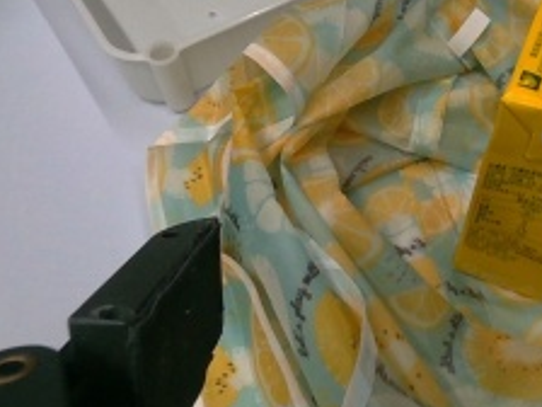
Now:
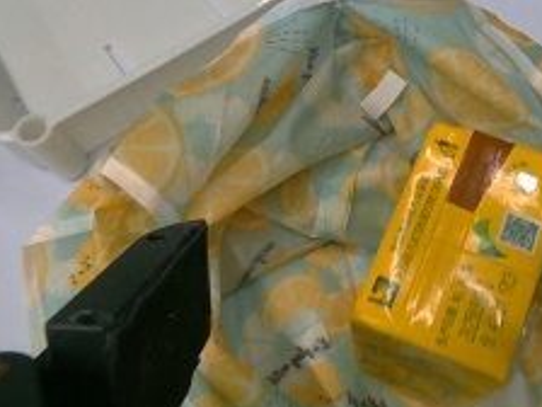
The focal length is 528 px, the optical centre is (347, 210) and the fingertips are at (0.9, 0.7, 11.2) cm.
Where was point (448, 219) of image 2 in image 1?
out of view
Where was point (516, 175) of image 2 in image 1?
out of view
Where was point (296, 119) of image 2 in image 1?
[400, 38]
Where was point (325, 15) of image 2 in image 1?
out of view
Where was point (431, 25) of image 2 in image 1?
out of view
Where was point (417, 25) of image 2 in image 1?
out of view
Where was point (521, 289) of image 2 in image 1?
out of view
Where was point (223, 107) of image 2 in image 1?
[345, 14]
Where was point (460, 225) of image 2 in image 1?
out of view
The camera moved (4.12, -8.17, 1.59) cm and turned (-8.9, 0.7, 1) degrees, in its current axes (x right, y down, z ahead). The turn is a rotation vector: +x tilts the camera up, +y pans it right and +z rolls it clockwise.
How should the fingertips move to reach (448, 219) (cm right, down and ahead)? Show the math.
In image 1: out of view, so can't triangulate
Depth by eye ≈ 13.7 cm
Right of the camera = (x − centre x) × depth ÷ focal length = (448 − 347) × 13.7 ÷ 528 = 2.6 cm
Down from the camera = (y − centre y) × depth ÷ focal length = (219 − 210) × 13.7 ÷ 528 = 0.2 cm
From the fingertips = (right, down, depth) − fingertips = (2.6, 0.2, 13.7) − (0.9, 0.7, 11.2) = (1.7, -0.5, 2.5) cm
If I closed now, would that point be between the fingertips? no
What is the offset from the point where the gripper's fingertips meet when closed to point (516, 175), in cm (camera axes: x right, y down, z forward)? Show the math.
In image 1: out of view, so can't triangulate
Depth by eye ≈ 14.2 cm
Right of the camera = (x − centre x) × depth ÷ focal length = (516 − 347) × 14.2 ÷ 528 = 4.5 cm
Down from the camera = (y − centre y) × depth ÷ focal length = (175 − 210) × 14.2 ÷ 528 = -0.9 cm
From the fingertips = (right, down, depth) − fingertips = (4.5, -0.9, 14.2) − (0.9, 0.7, 11.2) = (3.6, -1.6, 3.0) cm
If I closed now, would that point be between the fingertips? no
